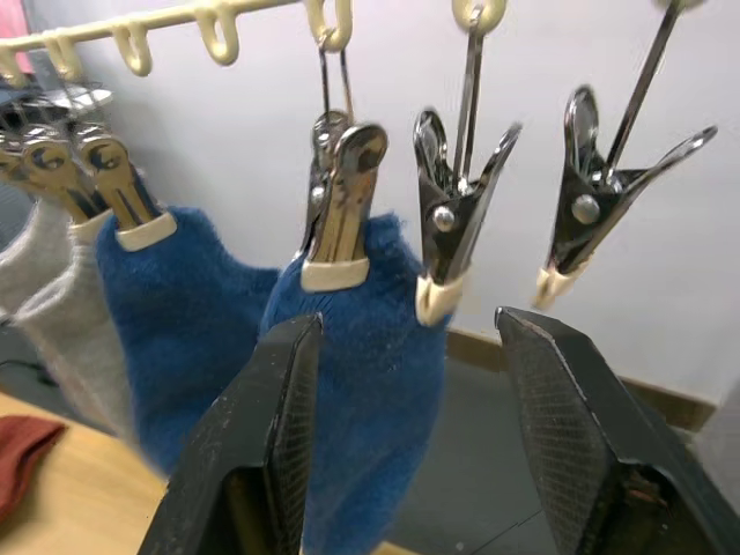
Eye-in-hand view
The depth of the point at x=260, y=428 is 2.5 inches.
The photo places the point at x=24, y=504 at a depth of 16.4 inches.
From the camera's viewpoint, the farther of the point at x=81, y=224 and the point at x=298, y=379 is the point at x=81, y=224.
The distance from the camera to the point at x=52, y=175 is 7.9 inches.
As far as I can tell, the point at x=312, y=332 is 3.6 inches from the camera.
